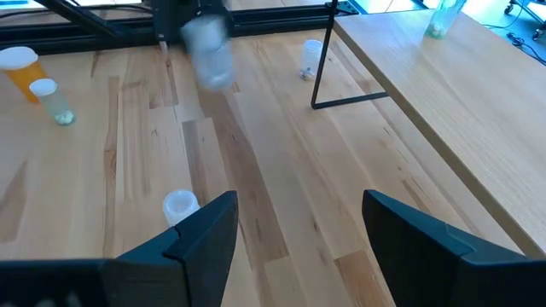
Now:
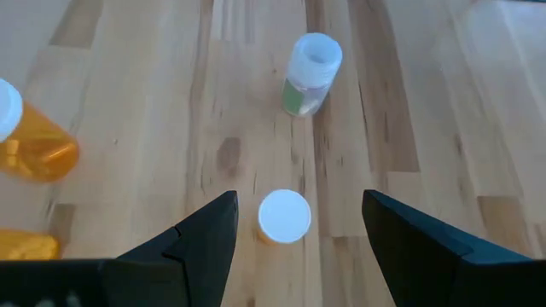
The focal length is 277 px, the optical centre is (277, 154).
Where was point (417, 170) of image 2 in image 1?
[287, 253]
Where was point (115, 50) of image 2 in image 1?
[37, 235]
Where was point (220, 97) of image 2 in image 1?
[127, 246]
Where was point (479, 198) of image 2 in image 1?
[336, 260]
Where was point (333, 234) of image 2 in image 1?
out of view
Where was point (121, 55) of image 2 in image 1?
[42, 237]
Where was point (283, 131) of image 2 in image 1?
hidden
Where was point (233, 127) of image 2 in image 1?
hidden
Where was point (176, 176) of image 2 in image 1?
out of view
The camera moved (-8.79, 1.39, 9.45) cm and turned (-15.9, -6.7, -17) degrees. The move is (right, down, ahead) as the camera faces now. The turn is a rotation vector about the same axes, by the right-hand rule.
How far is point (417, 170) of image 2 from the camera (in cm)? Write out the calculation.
Same point in image 1: (287, 253)
Lens distortion: small
Without the rotation = (287, 253) rotated by (15.9, 6.7, 17) degrees = (301, 177)
Shift in x = 301 - 417 = -116 px
Pixels from centre = 301 - 277 = 24 px
Depth = (focal length * move right - pixels from centre * move ahead) / shift = (277 * (-8.79) - 24 * 9.45) / (-116) = (-2434.83 - 226.8) / (-116) = -2661.63 / (-116) = 22.9 cm
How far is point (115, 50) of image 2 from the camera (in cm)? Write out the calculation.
Same point in image 1: (37, 235)
Lens distortion: small
Without the rotation = (37, 235) rotated by (15.9, 6.7, 17) degrees = (89, 92)
Shift in y = 92 - 50 = 42 px
Pixels from centre = 92 - 154 = -62 px
Depth = (focal length * move down - pixels from centre * move ahead) / shift = (277 * 1.39 - (-62) * 9.45) / 42 = (385.03 - (-585.9)) / 42 = 970.93 / 42 = 23.1 cm
